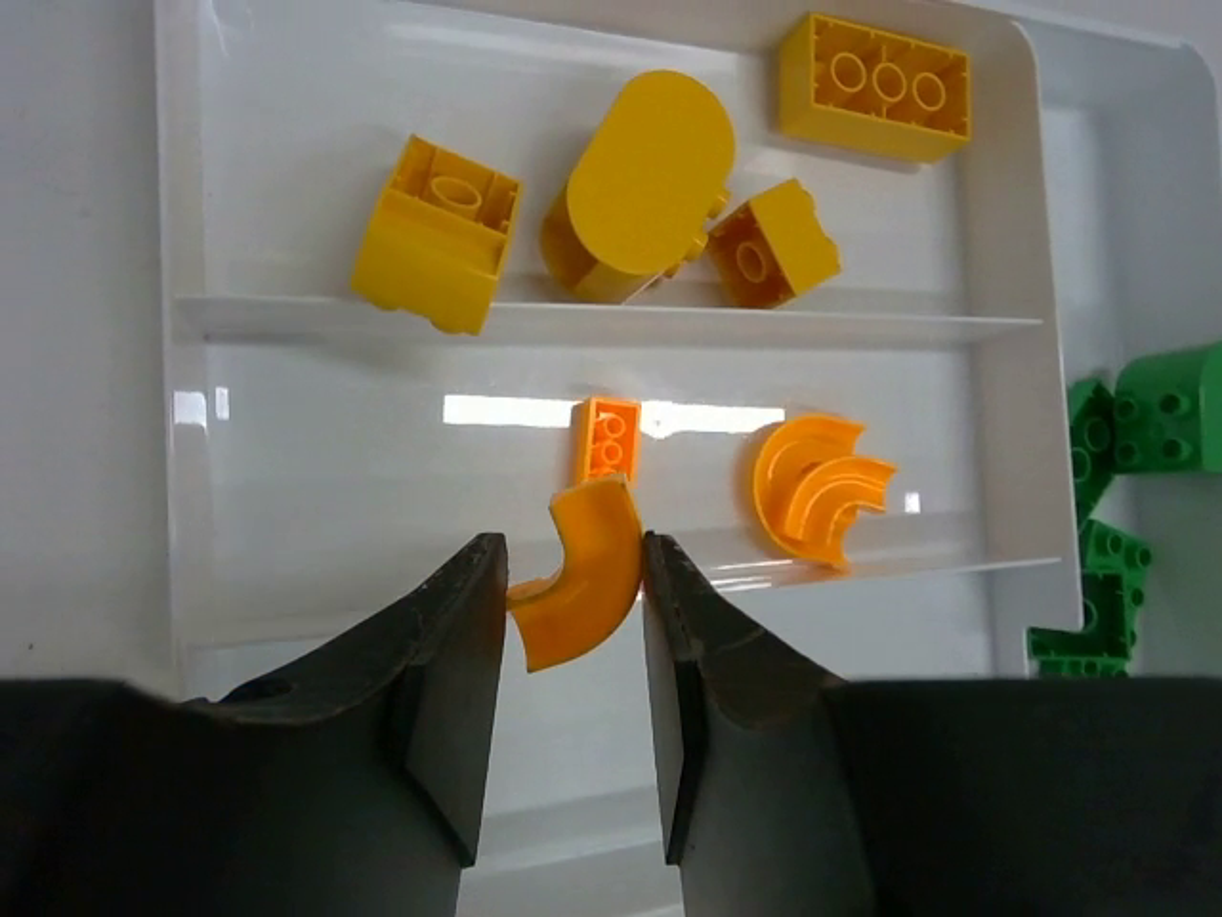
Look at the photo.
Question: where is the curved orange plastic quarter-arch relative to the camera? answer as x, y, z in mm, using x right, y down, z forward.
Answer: [-7, 25, 148]

